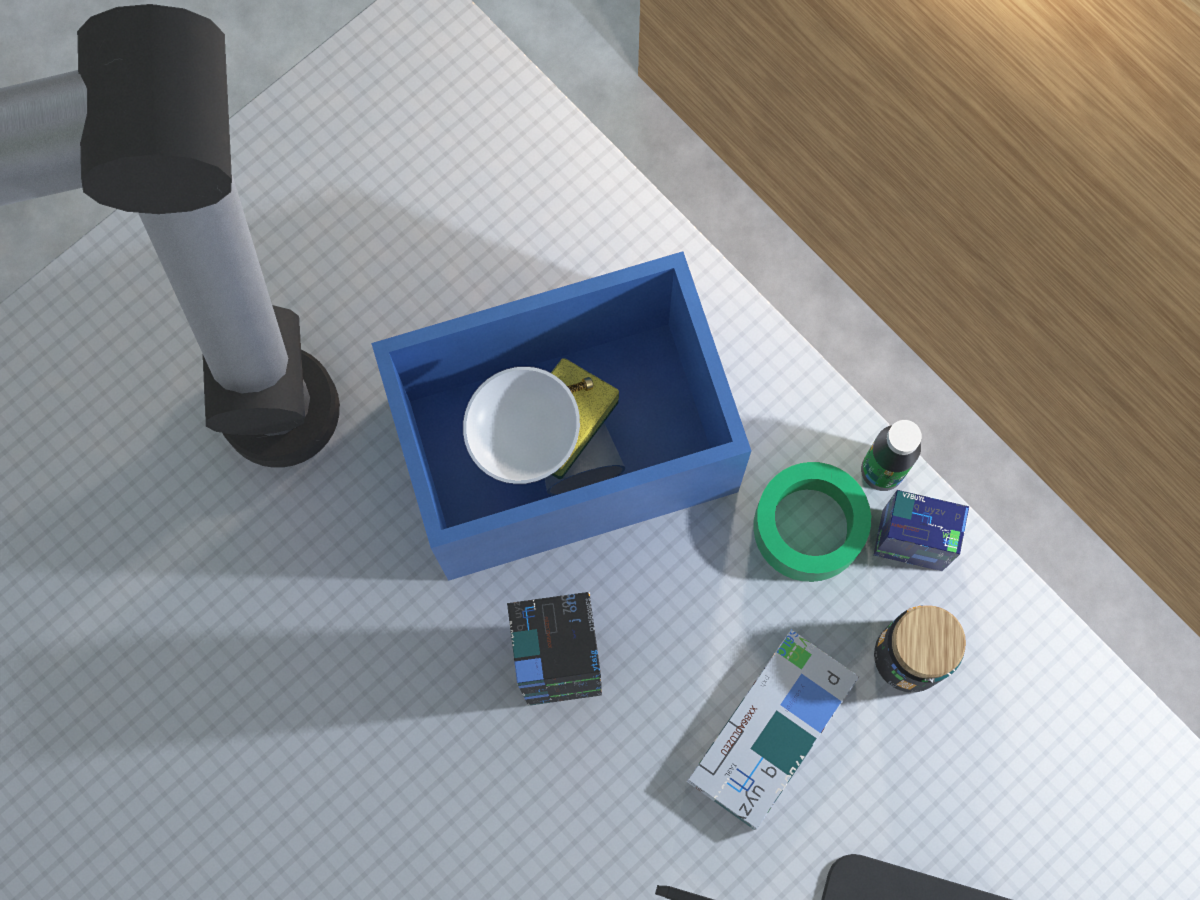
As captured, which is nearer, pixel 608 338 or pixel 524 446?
pixel 524 446

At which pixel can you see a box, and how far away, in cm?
(555,648), 148.8 cm

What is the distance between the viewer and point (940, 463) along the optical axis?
249.6cm

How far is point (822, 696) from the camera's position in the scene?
164.1 centimetres

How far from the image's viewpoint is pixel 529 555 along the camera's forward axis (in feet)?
5.585

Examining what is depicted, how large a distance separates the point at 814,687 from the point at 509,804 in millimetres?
311

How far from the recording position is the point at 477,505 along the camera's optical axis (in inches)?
67.53

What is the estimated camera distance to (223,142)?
1.063 metres

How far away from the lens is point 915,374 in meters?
2.528

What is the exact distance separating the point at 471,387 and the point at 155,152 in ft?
2.434

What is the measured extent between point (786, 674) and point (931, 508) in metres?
0.209

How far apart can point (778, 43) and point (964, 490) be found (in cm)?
72.1

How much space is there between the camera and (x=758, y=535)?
66.00 inches

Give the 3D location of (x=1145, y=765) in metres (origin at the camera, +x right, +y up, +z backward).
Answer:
(0.521, -0.301, -1.651)

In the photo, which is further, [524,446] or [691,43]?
[691,43]

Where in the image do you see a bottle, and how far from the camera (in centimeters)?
[892,455], 161.1 centimeters

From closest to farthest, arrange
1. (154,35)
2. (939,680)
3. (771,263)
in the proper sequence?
(154,35) → (939,680) → (771,263)

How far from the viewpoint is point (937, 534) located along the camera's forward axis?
5.295ft

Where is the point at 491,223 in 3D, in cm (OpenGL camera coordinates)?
(-11.2, 23.5, -179.1)
